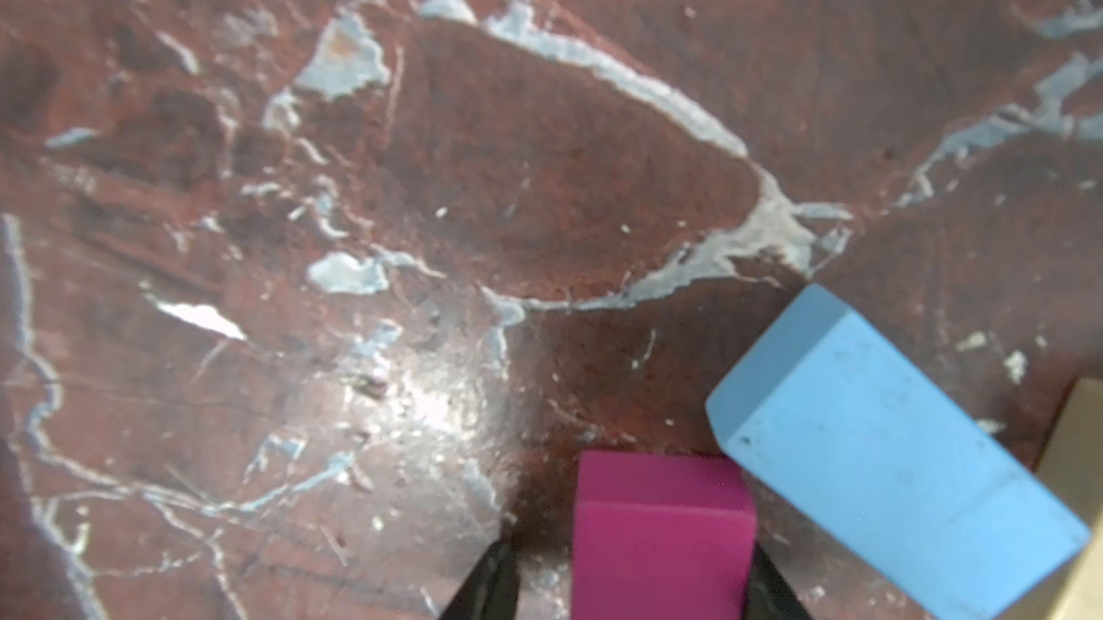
The span of the light-blue block along its longest direction is 6 centimetres.
The light-blue block measures 3 centimetres across.
The distance separating the magenta cube at <663, 527> and the light-blue block at <826, 413> is roughly 3 centimetres.
The magenta cube is at a depth of 8 centimetres.
